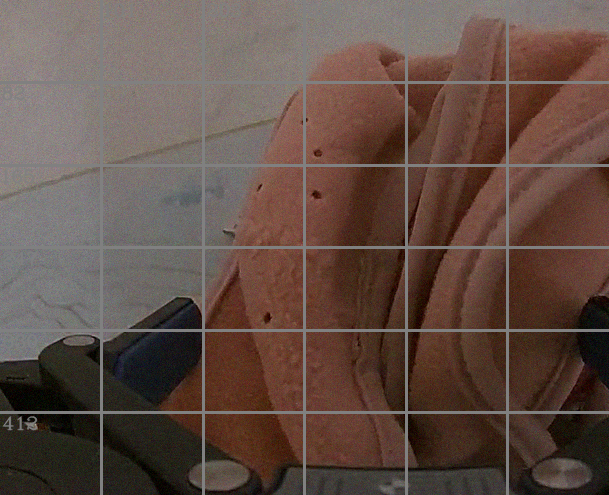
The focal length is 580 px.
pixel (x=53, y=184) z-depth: 338 millimeters
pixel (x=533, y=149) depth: 109 millimeters
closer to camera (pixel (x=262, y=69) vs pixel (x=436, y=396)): pixel (x=436, y=396)
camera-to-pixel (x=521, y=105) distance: 121 millimeters
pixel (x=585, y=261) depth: 128 millimeters
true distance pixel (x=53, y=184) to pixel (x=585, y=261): 309 millimeters
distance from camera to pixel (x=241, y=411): 132 millimeters
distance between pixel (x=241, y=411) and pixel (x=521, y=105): 94 millimeters
